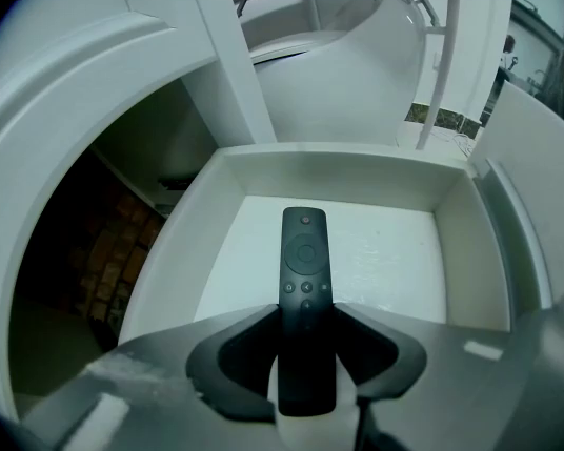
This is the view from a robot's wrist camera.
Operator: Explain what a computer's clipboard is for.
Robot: It temporarily holds copied or cut content so that it can be pasted elsewhere.
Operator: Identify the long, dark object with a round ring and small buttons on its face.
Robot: A remote control
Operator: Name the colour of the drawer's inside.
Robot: White
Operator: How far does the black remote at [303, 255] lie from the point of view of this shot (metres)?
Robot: I'd estimate 0.115 m.
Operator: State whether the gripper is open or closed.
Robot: The gripper is closed around the object it is holding.
